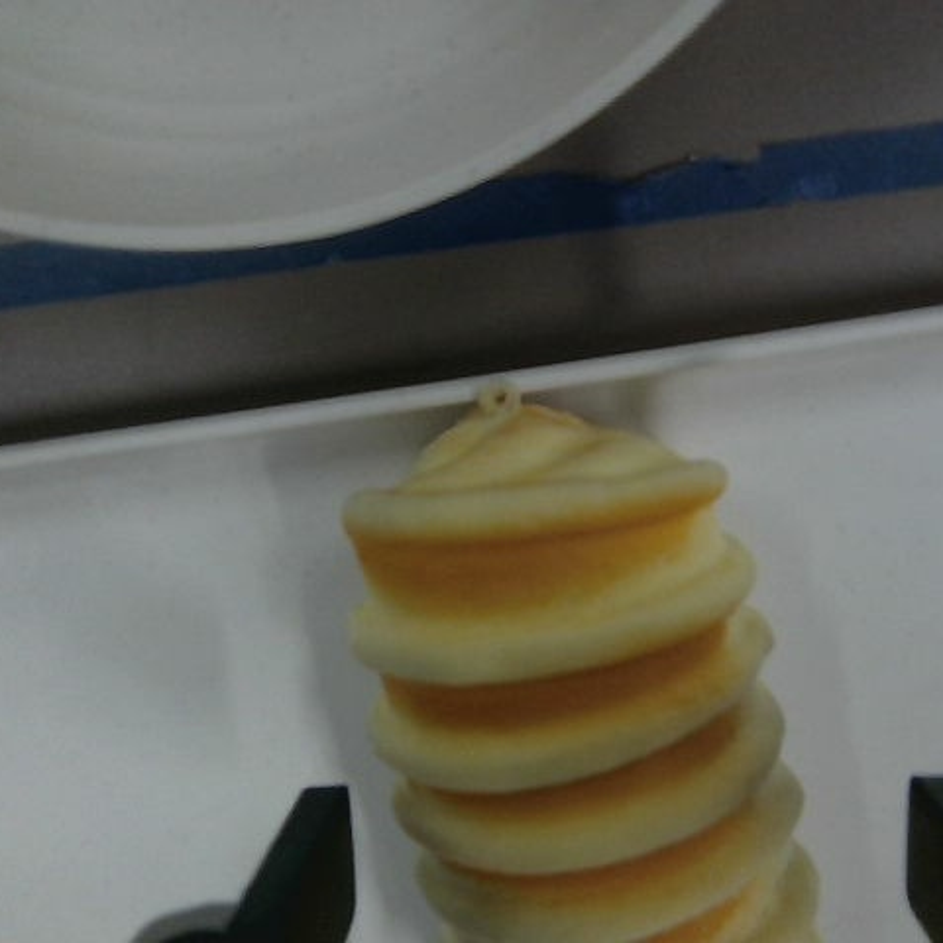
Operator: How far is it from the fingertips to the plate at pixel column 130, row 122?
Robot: 13 centimetres
